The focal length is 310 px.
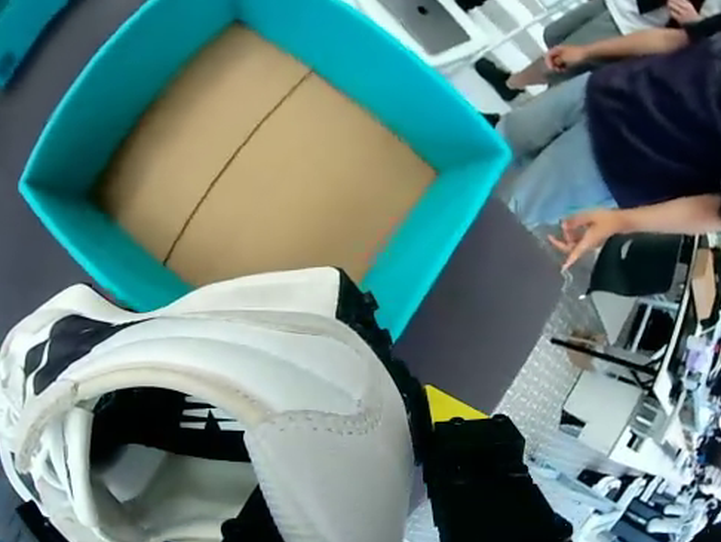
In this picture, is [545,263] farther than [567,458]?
No

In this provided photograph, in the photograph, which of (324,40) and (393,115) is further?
(393,115)

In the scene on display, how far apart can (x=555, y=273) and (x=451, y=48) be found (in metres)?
0.725

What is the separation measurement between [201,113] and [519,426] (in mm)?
1980

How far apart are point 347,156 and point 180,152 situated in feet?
0.663

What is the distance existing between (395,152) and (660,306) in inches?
107.86

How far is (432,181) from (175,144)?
32.1 centimetres

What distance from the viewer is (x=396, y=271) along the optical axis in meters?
0.302

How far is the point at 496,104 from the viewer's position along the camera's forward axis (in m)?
1.280

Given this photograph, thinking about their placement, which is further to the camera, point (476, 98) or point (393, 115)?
point (476, 98)

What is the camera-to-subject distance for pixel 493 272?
43.2cm

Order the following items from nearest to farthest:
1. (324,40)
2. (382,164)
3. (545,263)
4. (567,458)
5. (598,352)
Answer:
(324,40) < (382,164) < (545,263) < (598,352) < (567,458)

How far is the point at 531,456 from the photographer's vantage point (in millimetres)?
1577

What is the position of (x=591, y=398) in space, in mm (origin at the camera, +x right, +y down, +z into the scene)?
(1417, 813, 1441)

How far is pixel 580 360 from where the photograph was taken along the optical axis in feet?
4.849

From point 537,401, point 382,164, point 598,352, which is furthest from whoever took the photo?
point 537,401

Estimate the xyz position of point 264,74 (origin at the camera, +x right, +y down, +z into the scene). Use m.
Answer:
(-0.122, -0.234, 0.312)

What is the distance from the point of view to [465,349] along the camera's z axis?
0.429 meters

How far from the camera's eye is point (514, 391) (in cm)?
145.9

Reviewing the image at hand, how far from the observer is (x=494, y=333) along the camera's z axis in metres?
0.441

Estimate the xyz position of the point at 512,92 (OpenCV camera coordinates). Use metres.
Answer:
(0.722, -0.891, 1.228)

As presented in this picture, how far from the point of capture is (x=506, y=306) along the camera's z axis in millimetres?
443

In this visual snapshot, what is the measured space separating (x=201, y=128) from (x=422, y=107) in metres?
0.249
